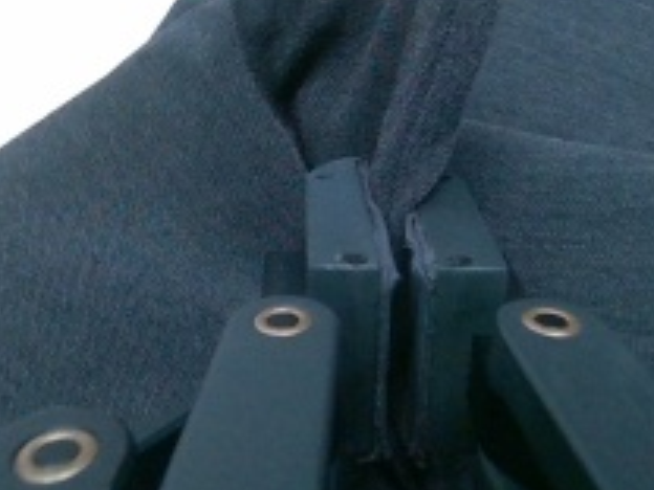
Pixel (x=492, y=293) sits 86 mm from the camera.
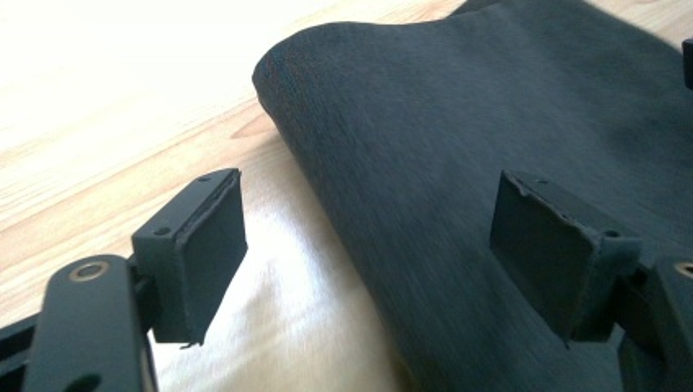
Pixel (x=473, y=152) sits 160 mm from the camera.
